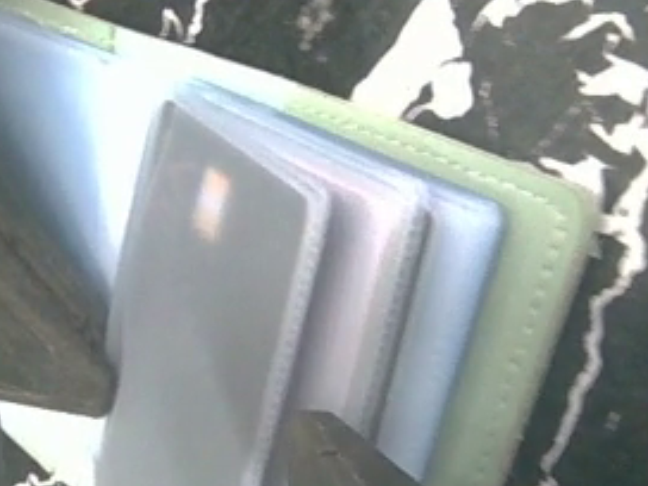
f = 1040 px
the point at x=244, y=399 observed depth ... 16.7 cm
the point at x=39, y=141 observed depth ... 21.5 cm
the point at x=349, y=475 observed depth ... 11.1 cm
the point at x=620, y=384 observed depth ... 15.0 cm
